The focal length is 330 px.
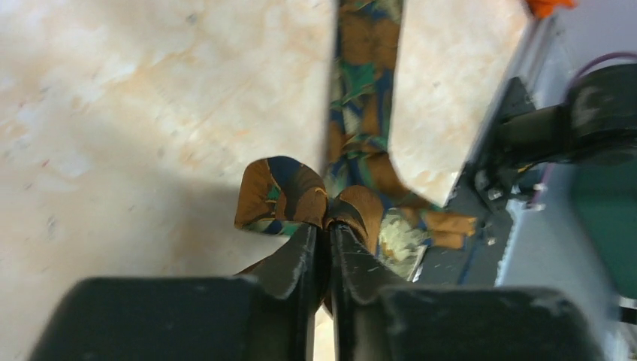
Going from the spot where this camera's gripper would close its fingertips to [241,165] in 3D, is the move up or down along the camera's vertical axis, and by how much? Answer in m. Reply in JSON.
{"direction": "up", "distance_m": 0.029}

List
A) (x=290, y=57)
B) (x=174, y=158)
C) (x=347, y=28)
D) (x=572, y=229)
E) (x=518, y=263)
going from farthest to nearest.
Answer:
1. (x=572, y=229)
2. (x=518, y=263)
3. (x=347, y=28)
4. (x=290, y=57)
5. (x=174, y=158)

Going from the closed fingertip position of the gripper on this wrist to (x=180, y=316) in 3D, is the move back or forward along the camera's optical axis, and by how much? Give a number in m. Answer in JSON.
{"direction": "back", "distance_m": 0.114}

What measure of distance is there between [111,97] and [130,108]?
10 mm

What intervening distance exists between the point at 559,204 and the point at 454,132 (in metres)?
0.264

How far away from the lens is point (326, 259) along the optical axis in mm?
116

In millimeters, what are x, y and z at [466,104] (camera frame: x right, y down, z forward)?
(163, -87, 370)

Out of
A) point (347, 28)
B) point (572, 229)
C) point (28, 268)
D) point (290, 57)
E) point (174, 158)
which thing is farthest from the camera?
point (572, 229)

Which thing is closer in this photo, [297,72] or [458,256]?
[297,72]

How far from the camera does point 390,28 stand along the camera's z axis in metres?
0.294

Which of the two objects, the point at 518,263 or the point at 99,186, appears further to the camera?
the point at 518,263

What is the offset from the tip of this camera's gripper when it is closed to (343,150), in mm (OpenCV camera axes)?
(15, -43, 101)

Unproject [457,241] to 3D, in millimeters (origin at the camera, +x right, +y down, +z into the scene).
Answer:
(118, 54, 287)

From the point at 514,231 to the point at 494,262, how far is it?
63 mm

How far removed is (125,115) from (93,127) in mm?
17

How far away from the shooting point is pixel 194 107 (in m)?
0.197

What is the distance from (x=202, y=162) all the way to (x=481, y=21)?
1.305ft

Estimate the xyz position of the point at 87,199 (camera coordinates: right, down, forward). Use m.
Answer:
(-0.119, 0.010, 0.162)

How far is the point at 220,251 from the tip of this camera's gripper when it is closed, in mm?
83

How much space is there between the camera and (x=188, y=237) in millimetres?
188

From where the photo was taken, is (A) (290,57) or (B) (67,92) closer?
(B) (67,92)

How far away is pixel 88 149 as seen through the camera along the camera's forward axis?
16.4 cm

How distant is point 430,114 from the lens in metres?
0.330

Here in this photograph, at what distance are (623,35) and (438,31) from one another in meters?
0.401

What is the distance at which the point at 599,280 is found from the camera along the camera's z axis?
0.545 meters

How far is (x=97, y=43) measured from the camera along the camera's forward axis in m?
0.170

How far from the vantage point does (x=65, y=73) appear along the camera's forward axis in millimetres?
162
